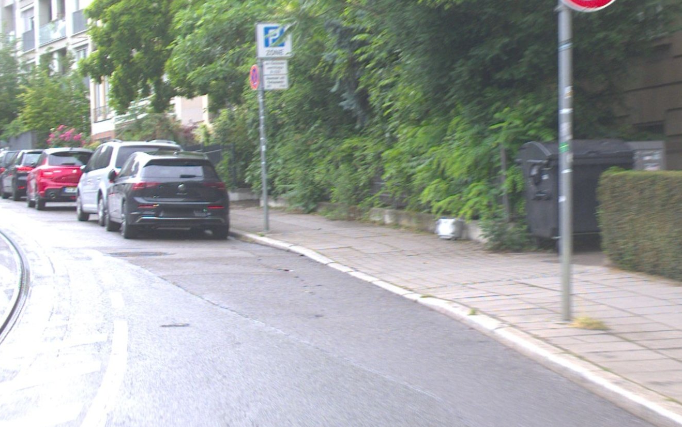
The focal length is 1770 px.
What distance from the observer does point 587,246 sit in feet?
74.4

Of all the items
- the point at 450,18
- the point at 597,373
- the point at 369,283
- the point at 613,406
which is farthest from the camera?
the point at 450,18

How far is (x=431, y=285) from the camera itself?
20.9 metres

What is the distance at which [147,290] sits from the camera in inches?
832

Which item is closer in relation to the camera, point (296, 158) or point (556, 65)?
point (556, 65)

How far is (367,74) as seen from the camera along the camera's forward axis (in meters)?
30.0

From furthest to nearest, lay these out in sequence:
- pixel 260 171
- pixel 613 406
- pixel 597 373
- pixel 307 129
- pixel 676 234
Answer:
pixel 260 171 → pixel 307 129 → pixel 676 234 → pixel 597 373 → pixel 613 406

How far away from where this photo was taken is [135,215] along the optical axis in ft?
98.9

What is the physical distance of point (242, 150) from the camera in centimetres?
4821

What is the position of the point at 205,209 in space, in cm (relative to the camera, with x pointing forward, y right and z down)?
(2927, -224, -6)

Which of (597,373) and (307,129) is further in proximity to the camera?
(307,129)

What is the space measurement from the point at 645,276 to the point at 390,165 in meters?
13.1

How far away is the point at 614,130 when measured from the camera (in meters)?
24.3

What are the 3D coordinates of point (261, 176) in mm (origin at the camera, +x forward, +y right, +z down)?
(42969, -1930, -884)

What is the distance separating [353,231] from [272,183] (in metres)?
7.47

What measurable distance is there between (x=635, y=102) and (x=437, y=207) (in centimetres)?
316

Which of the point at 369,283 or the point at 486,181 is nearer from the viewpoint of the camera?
the point at 369,283

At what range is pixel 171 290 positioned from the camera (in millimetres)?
21027

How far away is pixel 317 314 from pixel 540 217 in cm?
621

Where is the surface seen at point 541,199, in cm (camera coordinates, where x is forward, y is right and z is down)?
(2281, 259, -18)

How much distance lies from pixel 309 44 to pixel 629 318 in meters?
15.0

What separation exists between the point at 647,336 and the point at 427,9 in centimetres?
1071

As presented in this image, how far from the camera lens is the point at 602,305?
648 inches
